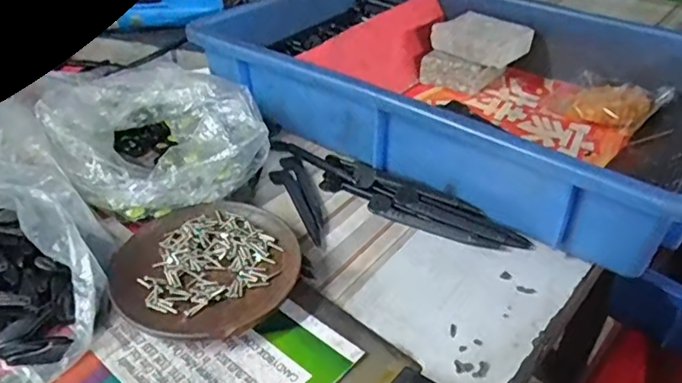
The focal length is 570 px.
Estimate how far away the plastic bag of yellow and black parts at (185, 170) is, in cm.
43.9
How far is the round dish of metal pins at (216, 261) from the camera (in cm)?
36.6
